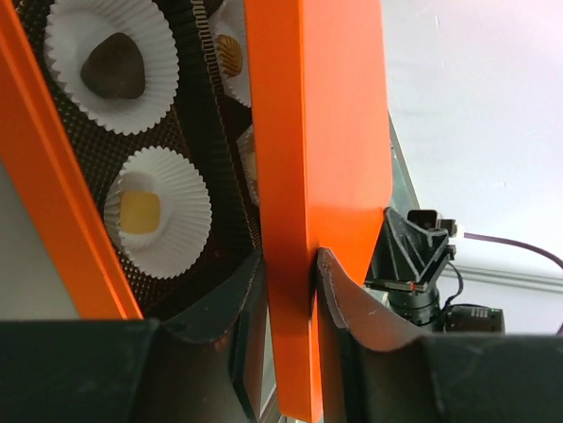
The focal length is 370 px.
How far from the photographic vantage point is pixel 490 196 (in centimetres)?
74.6

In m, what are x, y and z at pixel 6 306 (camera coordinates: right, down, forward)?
(-0.133, 0.046, 0.178)

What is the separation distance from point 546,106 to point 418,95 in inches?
7.14

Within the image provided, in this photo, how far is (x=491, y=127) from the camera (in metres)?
0.594

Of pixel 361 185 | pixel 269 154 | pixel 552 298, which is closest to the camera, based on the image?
pixel 269 154

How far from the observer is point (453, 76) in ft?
1.761

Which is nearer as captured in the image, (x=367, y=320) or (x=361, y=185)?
(x=367, y=320)

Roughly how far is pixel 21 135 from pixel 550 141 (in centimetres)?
68.8

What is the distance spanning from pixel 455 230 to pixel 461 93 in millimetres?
236

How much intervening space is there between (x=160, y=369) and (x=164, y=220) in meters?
0.208

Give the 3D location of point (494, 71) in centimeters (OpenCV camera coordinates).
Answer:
(29.9, -19.7, 50.6)

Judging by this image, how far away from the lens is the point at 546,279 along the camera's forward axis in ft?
3.104

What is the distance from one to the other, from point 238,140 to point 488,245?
0.859 m

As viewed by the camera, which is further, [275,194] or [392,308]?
[392,308]

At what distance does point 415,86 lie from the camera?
1.885ft

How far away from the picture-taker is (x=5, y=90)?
0.141 meters

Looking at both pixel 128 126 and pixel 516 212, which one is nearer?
pixel 128 126

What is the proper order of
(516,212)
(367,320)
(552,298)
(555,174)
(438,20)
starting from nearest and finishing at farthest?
(367,320)
(438,20)
(555,174)
(516,212)
(552,298)

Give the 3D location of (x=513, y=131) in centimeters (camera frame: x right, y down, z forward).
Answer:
(37.6, -12.9, 58.5)

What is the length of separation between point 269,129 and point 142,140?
0.461 ft

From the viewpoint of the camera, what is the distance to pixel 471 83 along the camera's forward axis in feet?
1.757

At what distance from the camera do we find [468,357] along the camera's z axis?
3.1 centimetres

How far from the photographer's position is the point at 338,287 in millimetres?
102
